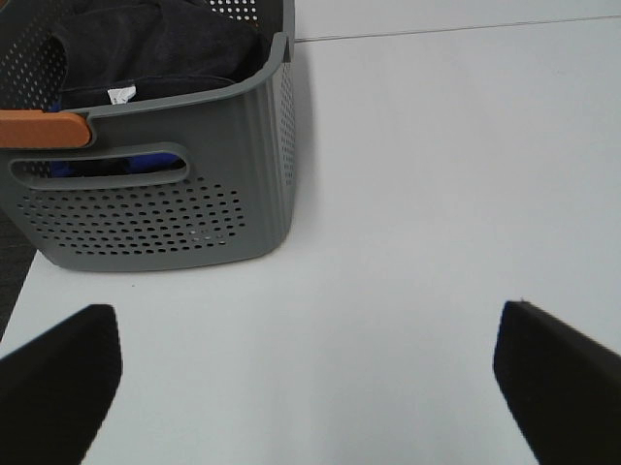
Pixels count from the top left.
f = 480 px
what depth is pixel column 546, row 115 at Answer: Approx. 55.4 centimeters.
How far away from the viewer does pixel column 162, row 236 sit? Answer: Approx. 39.6 centimeters.
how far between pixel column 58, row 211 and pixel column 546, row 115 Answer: Approx. 51.1 centimeters.
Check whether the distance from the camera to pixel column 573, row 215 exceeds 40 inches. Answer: No.
